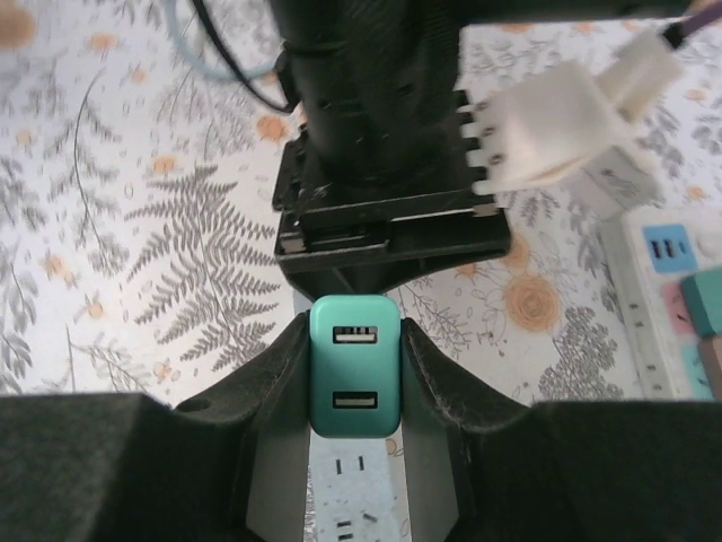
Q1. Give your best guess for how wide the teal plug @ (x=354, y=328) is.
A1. 2.0 cm.

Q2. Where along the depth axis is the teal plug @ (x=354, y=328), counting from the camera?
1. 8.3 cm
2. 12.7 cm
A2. 2.

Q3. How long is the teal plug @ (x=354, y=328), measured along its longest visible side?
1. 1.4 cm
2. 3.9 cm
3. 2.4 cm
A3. 2.

